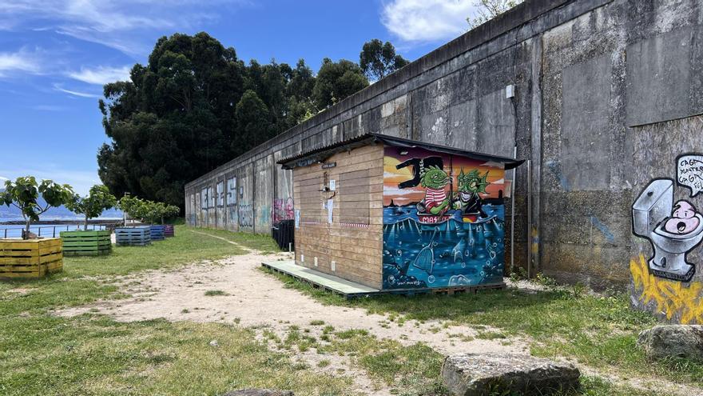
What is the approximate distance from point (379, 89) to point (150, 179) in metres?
41.2

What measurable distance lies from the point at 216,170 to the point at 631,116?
36.7 metres

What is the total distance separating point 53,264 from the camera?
11.5 meters

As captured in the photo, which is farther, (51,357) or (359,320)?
(359,320)

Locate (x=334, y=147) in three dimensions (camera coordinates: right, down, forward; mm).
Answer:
(-363, -1065, 9781)

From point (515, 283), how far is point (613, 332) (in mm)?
3680

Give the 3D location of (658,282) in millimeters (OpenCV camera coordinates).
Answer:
(4054, 1118, 6102)

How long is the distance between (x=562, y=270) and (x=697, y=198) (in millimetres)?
3537

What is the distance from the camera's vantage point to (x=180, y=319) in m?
7.09

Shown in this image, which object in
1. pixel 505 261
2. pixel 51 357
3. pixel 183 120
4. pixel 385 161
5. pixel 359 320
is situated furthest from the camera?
pixel 183 120

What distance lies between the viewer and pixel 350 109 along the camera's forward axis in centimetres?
1794

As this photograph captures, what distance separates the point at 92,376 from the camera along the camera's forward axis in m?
4.57

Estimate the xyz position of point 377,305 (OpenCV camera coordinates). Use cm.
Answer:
(44, 180, 776)

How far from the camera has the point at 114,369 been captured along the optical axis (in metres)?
4.75

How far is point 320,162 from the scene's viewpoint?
10820mm

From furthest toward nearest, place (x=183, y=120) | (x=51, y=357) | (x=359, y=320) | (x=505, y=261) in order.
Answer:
(x=183, y=120), (x=505, y=261), (x=359, y=320), (x=51, y=357)

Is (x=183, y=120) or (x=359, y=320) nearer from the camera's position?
(x=359, y=320)

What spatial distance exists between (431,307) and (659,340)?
3.41 meters

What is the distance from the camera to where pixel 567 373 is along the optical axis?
13.1 ft

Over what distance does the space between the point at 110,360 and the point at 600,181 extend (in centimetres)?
800

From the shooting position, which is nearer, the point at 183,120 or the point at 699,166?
the point at 699,166

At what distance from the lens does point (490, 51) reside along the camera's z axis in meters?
10.7

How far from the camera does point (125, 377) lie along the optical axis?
4.55 m
